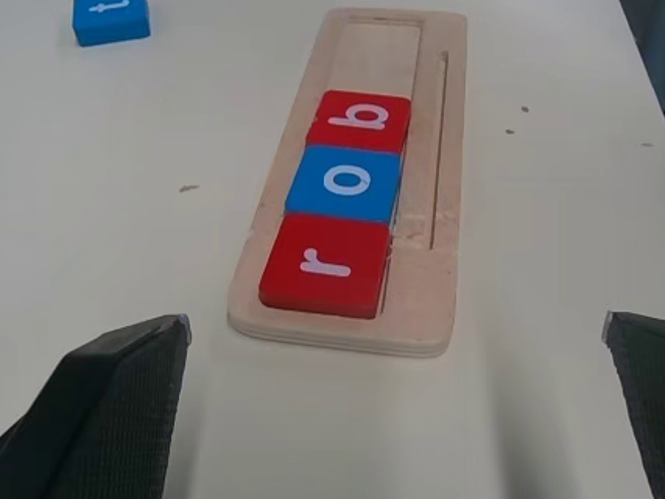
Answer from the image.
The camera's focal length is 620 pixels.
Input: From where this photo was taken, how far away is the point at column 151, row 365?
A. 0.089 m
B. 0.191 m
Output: A
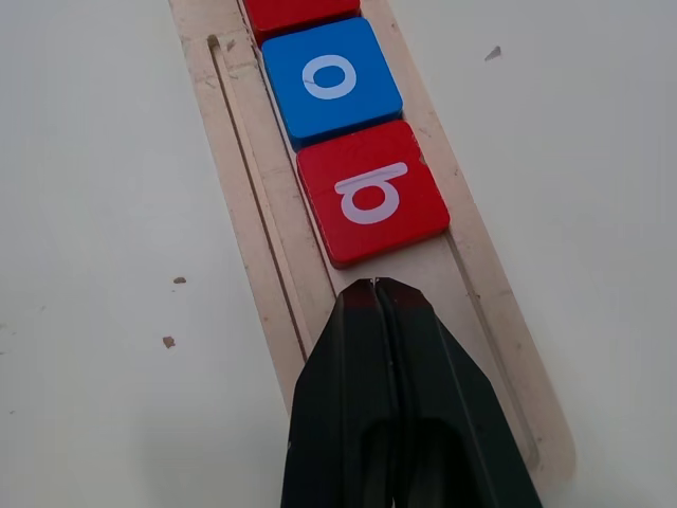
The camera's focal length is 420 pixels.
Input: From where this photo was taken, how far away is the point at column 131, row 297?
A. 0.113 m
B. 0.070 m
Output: A
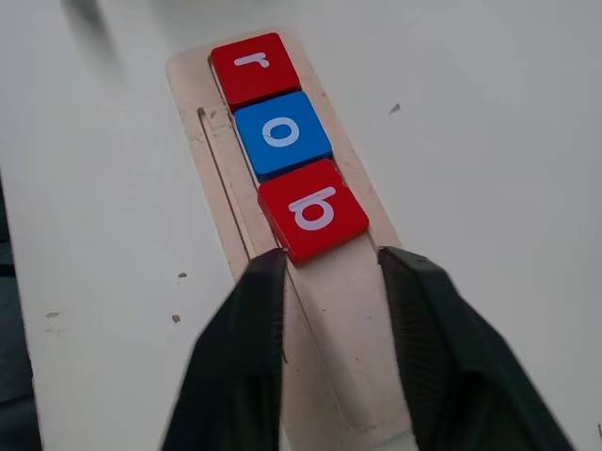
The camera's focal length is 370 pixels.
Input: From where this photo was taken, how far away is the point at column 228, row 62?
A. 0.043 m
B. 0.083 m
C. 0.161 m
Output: C
